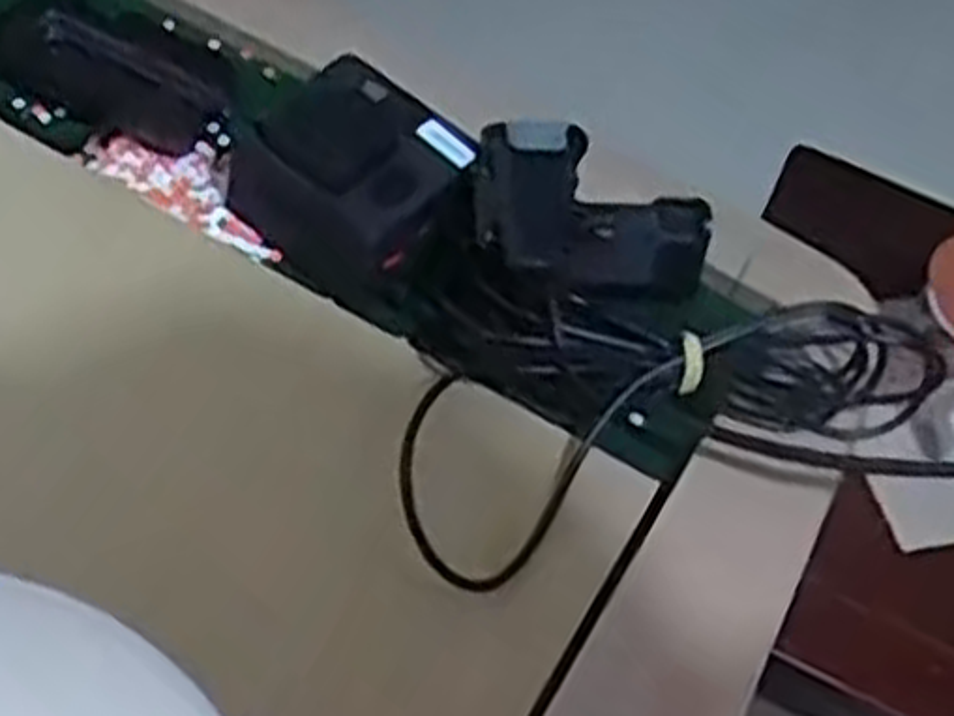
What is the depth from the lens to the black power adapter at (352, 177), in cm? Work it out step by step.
Edge pixels: (235, 134), (420, 259)
Real size parallel to the image plane ~ 8.9 cm
Apparent size = sqrt((420 - 235)**2 + (259 - 134)**2) = 223 px
Focal length ~ 1350 px
Distance from the camera = focal length * real size / apparent size = 1350 * 8.9 / 223 = 53.9 cm
